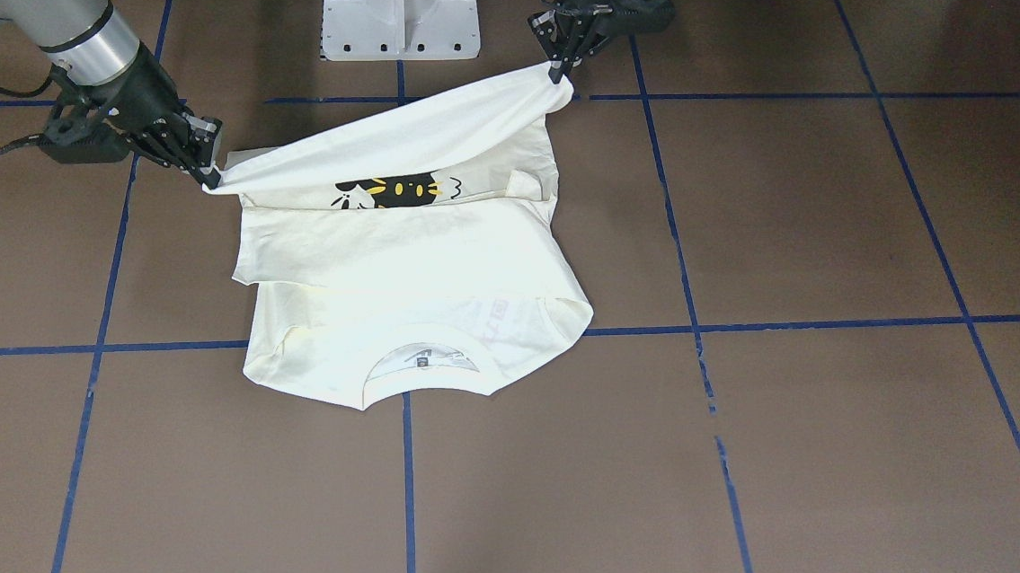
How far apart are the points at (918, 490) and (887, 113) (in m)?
0.602
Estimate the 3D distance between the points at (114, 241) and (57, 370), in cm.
18.8
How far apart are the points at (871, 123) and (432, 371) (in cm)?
83.1
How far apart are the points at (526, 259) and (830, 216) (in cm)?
48.4
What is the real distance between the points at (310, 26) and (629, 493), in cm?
87.1
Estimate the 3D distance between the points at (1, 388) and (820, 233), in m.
1.149
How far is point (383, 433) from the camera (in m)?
0.782
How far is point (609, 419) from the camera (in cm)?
80.0
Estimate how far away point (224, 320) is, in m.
0.837
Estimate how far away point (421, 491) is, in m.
0.753
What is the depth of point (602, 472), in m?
0.773
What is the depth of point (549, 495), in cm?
75.7
